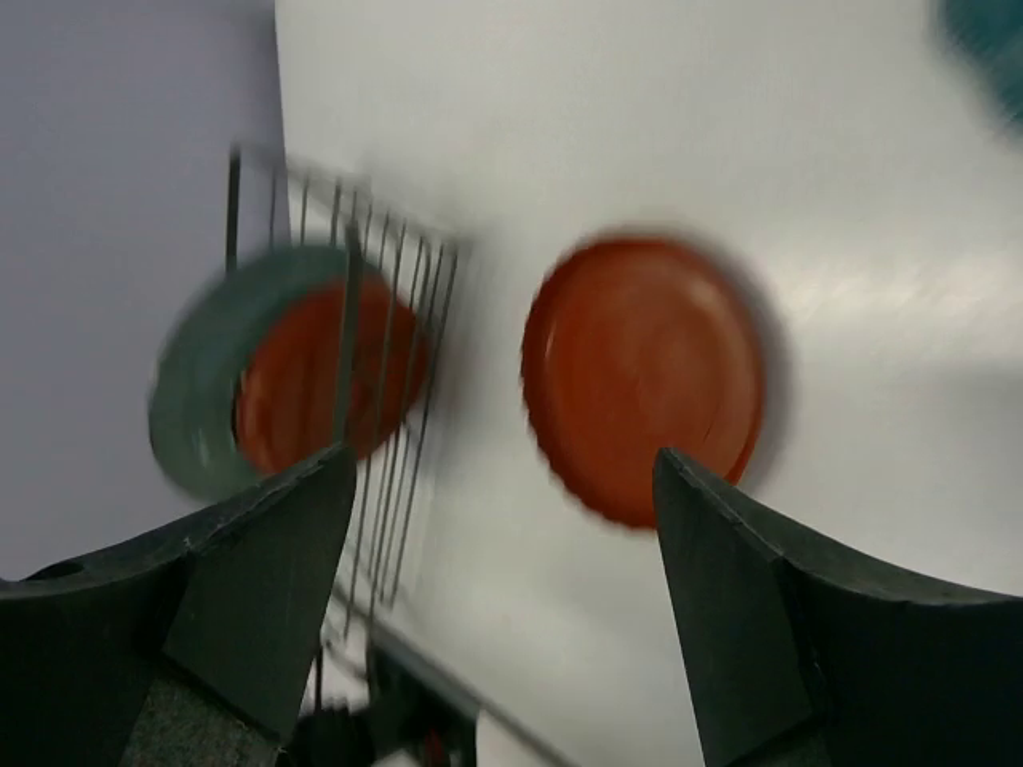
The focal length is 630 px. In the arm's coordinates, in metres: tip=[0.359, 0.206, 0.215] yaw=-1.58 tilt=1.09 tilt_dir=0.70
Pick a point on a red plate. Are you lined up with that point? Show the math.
Red plate: at (641, 350)
Spot straight below the gripper: (870, 388)
Gap right in the picture ≈ -0.126 m
Gap up in the picture ≈ 0.009 m
Picture right, in the arm's axes = (cos(yaw), sin(yaw)) = (cos(-1.58), sin(-1.58)) = (-0.009, -1.000)
Picture up, in the arm's axes = (-sin(yaw), cos(yaw)) = (1.000, -0.009)
Move = gap right × picture right + gap up × picture up = -0.126 × (-0.009, -1.000) + 0.009 × (1.000, -0.009) = (0.010, 0.126) m
New position = tip + move = (0.359, 0.206) + (0.010, 0.126) = (0.369, 0.332) m
Distance to move = √(0.010² + 0.126²) = 0.126 m
Lined up (within 0.02 m)? 0.126 ≥ 0.02, so no
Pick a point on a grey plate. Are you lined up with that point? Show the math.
Grey plate: at (208, 352)
Spot straight below the gripper: (870, 388)
Gap right in the picture ≈ -0.309 m
Gap up in the picture ≈ 0.005 m
Picture right, in the arm's axes = (cos(yaw), sin(yaw)) = (cos(-1.58), sin(-1.58)) = (-0.009, -1.000)
Picture up, in the arm's axes = (-sin(yaw), cos(yaw)) = (1.000, -0.009)
Move = gap right × picture right + gap up × picture up = -0.309 × (-0.009, -1.000) + 0.005 × (1.000, -0.009) = (0.008, 0.309) m
New position = tip + move = (0.359, 0.206) + (0.008, 0.309) = (0.367, 0.515) m
Distance to move = √(0.008² + 0.309²) = 0.309 m
Lined up (within 0.02 m)? 0.309 ≥ 0.02, so no
